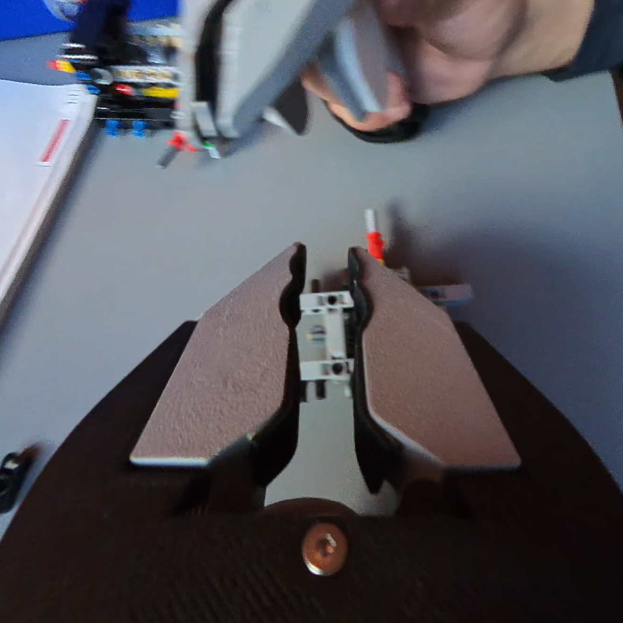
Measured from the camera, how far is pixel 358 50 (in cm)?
10.9

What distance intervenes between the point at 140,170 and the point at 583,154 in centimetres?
26.8

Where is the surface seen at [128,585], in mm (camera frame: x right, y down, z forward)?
(-22, 33, 50)

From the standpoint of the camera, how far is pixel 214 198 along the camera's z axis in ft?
0.70

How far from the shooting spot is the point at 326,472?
0.559 ft

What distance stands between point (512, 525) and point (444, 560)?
14mm

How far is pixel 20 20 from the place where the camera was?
0.792 ft

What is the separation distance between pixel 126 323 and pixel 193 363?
12.5 centimetres

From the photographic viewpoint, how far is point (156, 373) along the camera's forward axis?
3.28 inches

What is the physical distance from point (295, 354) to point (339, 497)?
0.343ft

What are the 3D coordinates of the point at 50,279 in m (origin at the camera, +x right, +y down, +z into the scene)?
(-0.133, -0.018, 0.200)

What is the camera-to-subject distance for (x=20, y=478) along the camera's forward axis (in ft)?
0.55

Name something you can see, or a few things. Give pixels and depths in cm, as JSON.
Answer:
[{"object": "grey counter", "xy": [169, 271], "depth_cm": 20.0}, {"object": "larger black model", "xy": [120, 68], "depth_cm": 20.0}, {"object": "red-and-white axle", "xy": [373, 233], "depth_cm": 19.2}, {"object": "light grey frame assembly", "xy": [326, 337], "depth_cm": 17.2}]

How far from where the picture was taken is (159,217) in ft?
0.69

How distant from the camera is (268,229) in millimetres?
207
